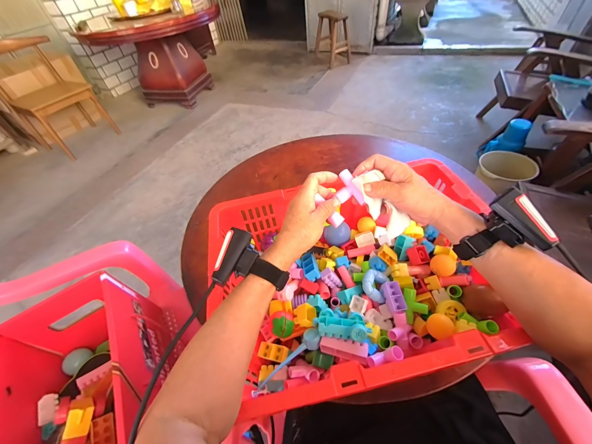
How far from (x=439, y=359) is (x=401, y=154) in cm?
66.2

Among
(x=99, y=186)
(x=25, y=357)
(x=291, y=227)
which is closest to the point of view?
(x=291, y=227)

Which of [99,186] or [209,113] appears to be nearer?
[99,186]

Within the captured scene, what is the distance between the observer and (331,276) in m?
0.455

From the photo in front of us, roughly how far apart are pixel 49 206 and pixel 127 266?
1415mm

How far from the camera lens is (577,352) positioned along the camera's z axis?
0.249 m

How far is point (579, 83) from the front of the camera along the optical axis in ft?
3.488

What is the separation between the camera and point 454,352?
0.949 ft

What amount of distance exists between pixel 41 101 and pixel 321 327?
2586 millimetres

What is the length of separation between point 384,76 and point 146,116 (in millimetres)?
2134

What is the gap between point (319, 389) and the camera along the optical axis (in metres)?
0.281

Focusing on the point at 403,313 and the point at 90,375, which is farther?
the point at 90,375

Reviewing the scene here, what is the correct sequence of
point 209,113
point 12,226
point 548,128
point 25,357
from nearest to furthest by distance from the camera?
point 25,357
point 548,128
point 12,226
point 209,113

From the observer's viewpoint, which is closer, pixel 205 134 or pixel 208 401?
pixel 208 401

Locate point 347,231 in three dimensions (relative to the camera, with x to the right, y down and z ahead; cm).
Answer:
(11.2, 2.1, 54.0)

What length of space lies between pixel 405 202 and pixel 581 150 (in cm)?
147.5

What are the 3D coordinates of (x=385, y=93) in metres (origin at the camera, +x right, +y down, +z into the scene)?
(0.756, -1.083, 2.107)

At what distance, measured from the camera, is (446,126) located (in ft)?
5.629

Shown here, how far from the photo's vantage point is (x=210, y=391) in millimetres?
240

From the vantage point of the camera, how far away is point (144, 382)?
17.04 inches

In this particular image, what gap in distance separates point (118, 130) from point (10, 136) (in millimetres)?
656

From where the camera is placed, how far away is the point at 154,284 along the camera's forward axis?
68.8 centimetres

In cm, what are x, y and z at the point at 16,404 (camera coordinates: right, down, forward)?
(-51.0, 33.4, 45.6)
